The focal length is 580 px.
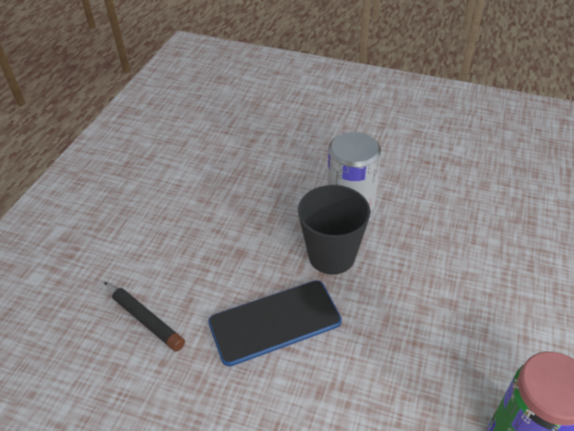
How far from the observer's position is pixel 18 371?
65.8 cm

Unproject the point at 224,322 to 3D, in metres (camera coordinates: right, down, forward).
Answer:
(-0.073, 0.124, 0.683)

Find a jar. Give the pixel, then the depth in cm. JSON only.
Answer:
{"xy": [547, 396], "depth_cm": 48.0}

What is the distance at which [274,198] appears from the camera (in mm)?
832

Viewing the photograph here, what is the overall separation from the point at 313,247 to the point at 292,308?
7.6 cm

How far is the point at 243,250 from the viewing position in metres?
0.768

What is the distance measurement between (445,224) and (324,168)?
201mm

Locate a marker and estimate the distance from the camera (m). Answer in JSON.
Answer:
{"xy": [146, 317], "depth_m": 0.681}

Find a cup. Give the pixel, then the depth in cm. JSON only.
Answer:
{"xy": [333, 219], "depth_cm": 75.4}

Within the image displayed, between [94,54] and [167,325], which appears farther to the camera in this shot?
[94,54]

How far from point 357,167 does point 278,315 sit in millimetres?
201

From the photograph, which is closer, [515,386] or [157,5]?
[515,386]

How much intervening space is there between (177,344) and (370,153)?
31.7 cm

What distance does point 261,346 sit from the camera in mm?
659

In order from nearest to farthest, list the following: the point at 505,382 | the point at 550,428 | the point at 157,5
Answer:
the point at 550,428
the point at 505,382
the point at 157,5

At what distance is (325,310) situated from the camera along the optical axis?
2.262ft

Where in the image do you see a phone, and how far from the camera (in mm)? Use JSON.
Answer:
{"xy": [273, 322], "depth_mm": 681}

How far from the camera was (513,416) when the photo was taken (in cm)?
51.0

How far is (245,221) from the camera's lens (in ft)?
2.638

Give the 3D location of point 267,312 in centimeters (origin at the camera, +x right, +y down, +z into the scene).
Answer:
(-2.3, 11.4, 69.1)

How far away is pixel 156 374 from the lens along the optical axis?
2.129 ft
